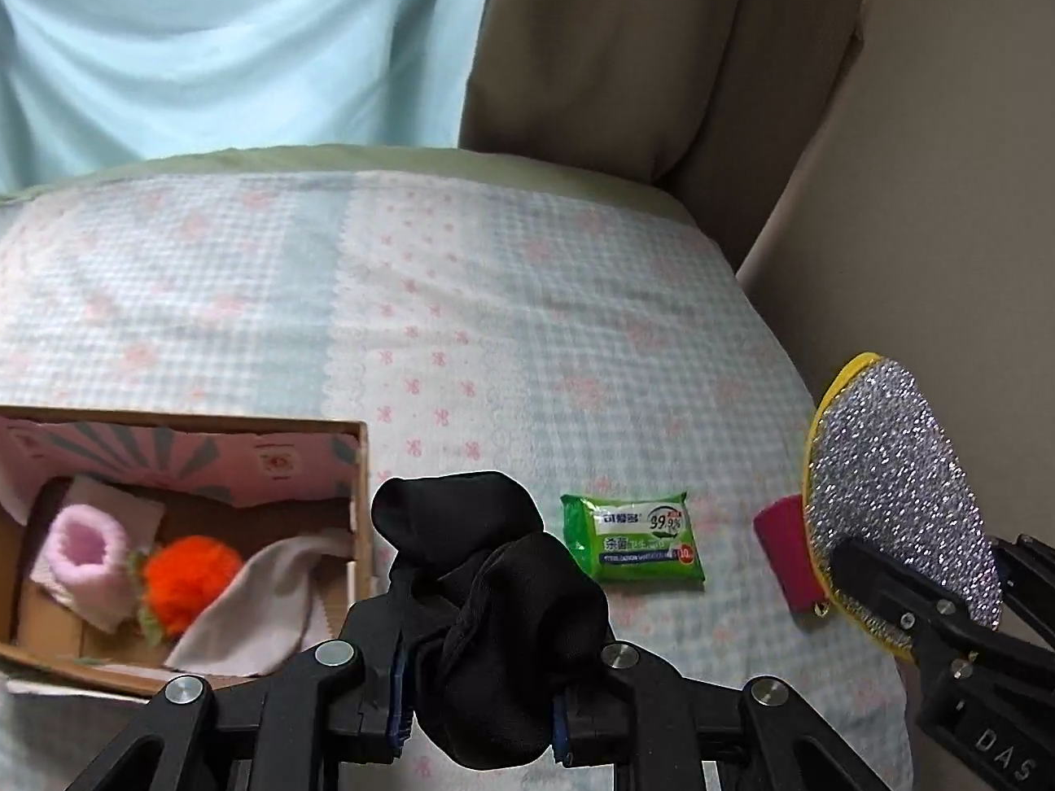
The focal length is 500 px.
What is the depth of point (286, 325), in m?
0.451
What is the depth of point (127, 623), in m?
0.278
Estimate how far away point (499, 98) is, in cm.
65.7
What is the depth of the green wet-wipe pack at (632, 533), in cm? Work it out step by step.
Real span ~ 6.3 cm
Edges: (631, 501), (634, 584)
Span in pixels = sqrt((634 - 631)**2 + (584 - 501)**2) = 83 px
Distance = focal length * real span / span in pixels = 500 * 6.3 / 83 = 38.0 cm
